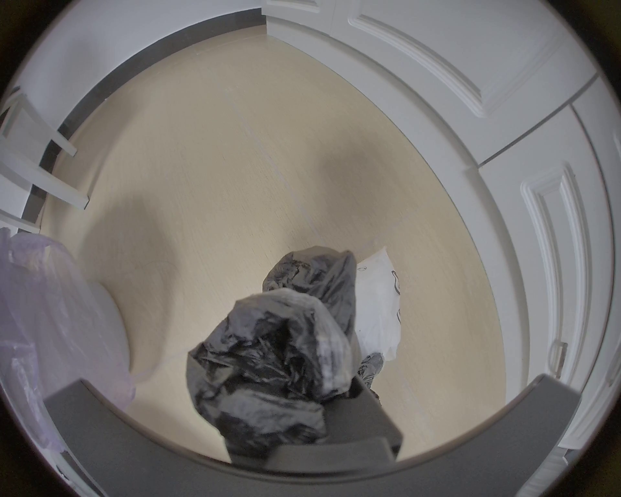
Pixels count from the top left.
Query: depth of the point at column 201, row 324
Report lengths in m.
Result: 0.175 metres.
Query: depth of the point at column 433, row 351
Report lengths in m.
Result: 0.202 metres.
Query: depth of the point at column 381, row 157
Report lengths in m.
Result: 0.245 metres.
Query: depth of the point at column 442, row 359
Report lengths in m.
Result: 0.202 metres.
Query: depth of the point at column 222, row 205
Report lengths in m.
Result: 0.202 metres.
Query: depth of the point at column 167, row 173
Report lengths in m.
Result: 0.200 metres.
